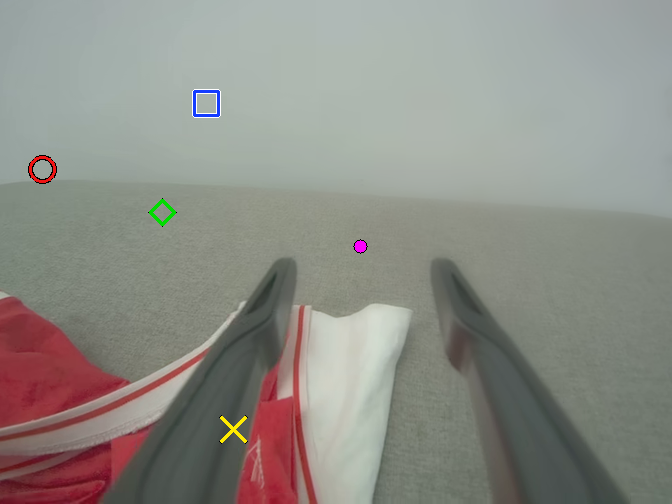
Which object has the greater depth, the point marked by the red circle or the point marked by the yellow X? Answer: The point marked by the red circle.
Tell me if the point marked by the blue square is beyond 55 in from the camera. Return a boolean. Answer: False
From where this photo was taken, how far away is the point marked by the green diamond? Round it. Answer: 16 in.
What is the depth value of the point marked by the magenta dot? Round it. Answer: 13 in.
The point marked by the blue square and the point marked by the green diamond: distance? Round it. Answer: 10 in.
